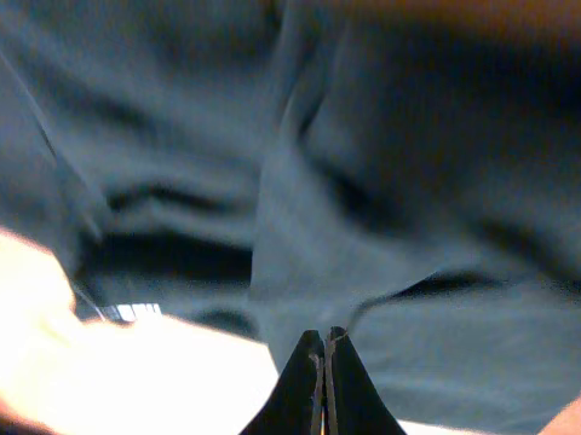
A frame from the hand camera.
Query: What's the camera's distance to the surface at <479, 24>? Answer in a sentence.
Result: The surface at <479, 24> lies at roughly 126 millimetres from the camera.
Query: Using depth, how far is the surface at <21, 265> from the surface at <479, 24>? Answer in a sentence.
Result: The 3D distance between the surface at <21, 265> and the surface at <479, 24> comes to 301 millimetres.
Query: Distance, the surface at <561, 102> to the surface at <373, 85>? Answer in a sentence.
Result: A straight line from the surface at <561, 102> to the surface at <373, 85> would be 67 millimetres long.
